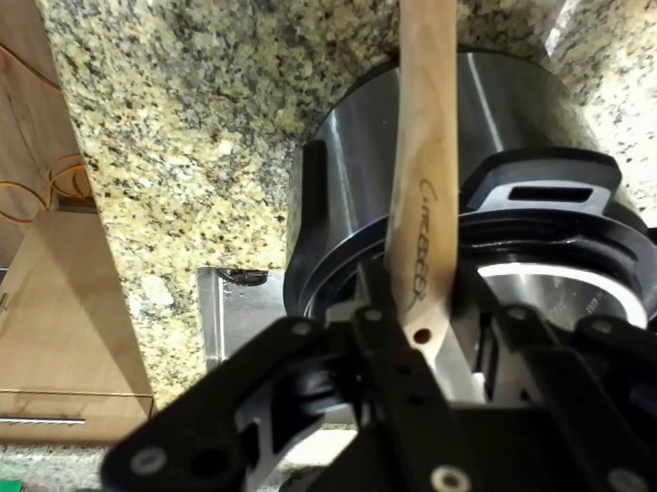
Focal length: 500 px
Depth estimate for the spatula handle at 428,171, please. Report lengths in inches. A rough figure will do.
6 inches.
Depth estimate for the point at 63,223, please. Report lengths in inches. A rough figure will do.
62 inches.
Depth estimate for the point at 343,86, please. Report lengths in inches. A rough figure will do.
16 inches.
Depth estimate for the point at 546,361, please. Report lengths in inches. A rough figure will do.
4 inches.
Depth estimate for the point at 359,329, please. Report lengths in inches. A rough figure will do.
5 inches.
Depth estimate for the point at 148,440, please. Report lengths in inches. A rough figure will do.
3 inches.
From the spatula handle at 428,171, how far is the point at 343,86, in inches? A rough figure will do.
11 inches.
